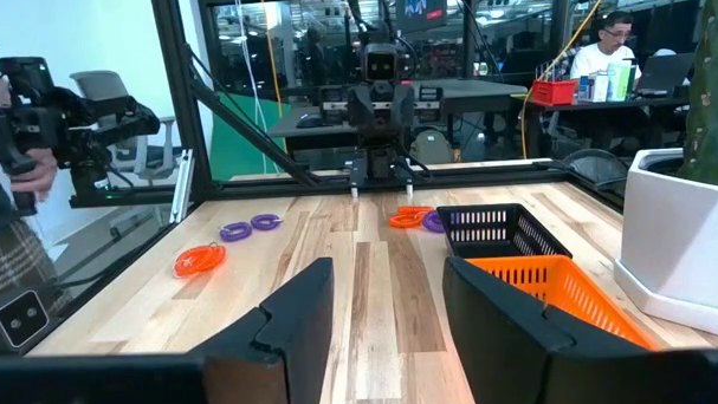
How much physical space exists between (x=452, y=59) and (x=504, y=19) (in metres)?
0.880

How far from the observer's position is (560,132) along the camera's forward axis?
2607 mm

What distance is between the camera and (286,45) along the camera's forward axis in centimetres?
383.4

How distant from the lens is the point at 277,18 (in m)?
3.778

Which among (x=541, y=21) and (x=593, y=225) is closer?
(x=593, y=225)

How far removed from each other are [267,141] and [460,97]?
769 mm

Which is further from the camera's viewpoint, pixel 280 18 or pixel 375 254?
pixel 280 18

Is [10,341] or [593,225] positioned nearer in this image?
[10,341]

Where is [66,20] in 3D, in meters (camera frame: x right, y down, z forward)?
(-2.122, -1.317, 2.754)

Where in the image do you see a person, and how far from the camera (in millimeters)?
[607,40], 2477 millimeters

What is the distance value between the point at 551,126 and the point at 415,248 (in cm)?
236.7

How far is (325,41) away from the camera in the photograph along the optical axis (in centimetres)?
374.4

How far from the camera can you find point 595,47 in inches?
95.12

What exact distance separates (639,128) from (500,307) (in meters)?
3.134

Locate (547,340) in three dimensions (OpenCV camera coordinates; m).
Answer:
(0.030, 0.022, 0.061)

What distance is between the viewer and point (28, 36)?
250.7 cm

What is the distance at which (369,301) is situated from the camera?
418mm

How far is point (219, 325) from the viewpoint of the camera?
393mm
